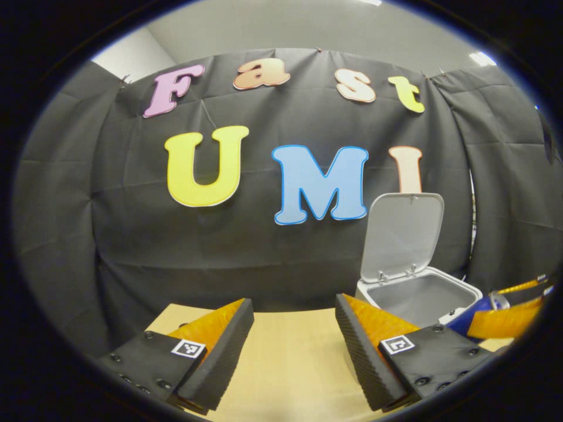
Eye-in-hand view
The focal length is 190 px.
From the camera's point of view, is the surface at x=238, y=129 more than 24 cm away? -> Yes
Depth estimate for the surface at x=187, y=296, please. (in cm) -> 60.4
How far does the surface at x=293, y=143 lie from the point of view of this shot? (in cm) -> 57.3
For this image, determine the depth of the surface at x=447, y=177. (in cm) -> 56.9
